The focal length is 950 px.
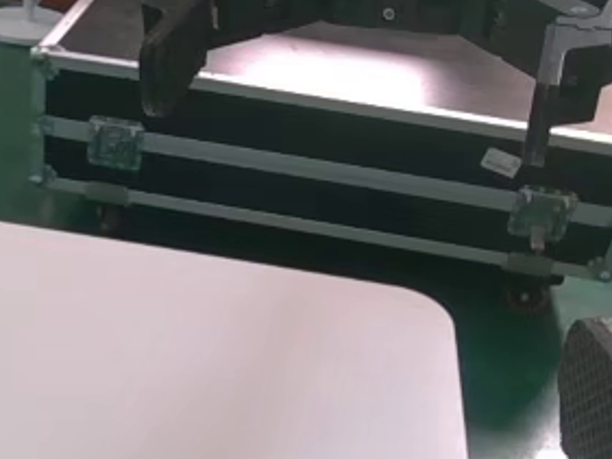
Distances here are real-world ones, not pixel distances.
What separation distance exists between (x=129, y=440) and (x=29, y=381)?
95 mm

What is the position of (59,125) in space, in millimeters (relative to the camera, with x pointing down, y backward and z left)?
(-226, -2029, 536)

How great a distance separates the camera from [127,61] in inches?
77.31

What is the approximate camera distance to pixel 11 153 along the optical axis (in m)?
2.527

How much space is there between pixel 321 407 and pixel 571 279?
72.12 inches

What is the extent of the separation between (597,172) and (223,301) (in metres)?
1.466

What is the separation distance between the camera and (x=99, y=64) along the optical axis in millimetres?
1955

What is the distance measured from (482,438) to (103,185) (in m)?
0.981

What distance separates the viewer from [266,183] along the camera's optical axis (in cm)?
213.5

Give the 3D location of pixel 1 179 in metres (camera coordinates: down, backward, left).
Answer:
(-0.130, -2.401, 0.792)

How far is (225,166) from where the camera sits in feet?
6.949

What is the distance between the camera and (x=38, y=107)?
79.09 inches

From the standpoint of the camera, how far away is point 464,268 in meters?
2.344

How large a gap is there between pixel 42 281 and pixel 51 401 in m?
0.150

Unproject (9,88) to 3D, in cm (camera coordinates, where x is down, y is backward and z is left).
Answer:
(-43.4, -286.4, 91.2)

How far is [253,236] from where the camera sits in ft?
7.648

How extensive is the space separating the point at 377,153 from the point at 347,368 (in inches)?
55.78

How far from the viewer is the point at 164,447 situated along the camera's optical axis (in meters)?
0.597
